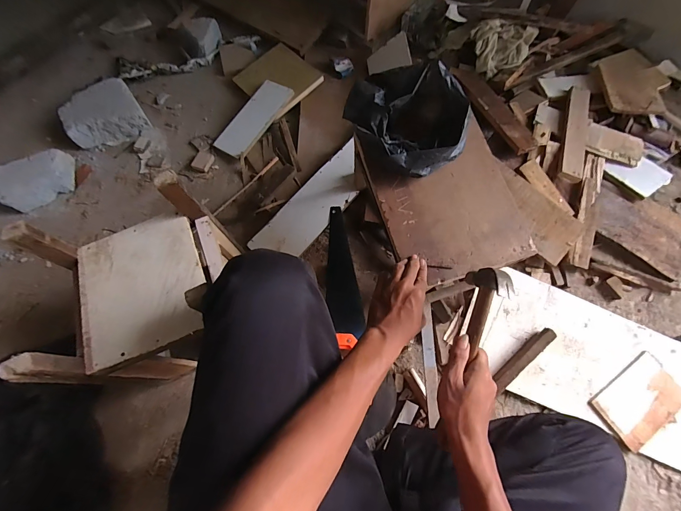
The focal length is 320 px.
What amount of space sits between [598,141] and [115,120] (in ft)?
4.388

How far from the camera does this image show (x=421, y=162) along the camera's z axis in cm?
54.3

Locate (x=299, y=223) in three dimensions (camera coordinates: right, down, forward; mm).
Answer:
(-101, -80, 796)

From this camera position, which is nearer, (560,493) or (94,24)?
(560,493)

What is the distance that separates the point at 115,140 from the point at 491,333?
1.142 metres

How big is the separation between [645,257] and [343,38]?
1067 mm

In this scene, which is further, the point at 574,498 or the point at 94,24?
the point at 94,24

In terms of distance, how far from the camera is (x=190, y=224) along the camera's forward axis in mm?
548

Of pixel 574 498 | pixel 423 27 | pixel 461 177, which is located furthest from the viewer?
pixel 423 27

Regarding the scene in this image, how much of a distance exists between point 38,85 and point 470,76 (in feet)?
4.495

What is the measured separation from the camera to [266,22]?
1.103m

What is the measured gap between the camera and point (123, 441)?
64.5 centimetres

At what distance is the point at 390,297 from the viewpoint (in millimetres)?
479

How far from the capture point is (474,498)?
356 millimetres

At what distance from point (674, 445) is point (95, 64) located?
6.105 ft

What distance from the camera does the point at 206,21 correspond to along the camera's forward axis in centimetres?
102.3

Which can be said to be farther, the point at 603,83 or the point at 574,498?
the point at 603,83

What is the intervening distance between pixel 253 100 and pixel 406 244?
0.687 meters

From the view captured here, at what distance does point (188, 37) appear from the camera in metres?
1.033

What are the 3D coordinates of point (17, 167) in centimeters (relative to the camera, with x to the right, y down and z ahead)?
(-82.3, -22.3, 80.3)

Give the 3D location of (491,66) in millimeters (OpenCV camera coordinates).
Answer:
(454, -566, 977)

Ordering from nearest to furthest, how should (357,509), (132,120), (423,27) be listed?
1. (357,509)
2. (132,120)
3. (423,27)

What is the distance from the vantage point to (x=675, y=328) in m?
0.775
